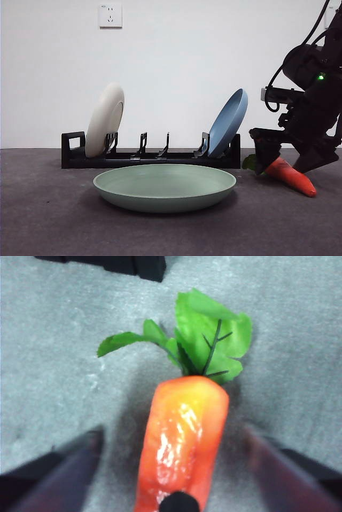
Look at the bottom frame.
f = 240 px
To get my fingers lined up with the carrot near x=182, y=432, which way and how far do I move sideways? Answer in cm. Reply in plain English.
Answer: The TCP must translate sideways to align with the carrot near x=182, y=432, by 0.3 cm right.
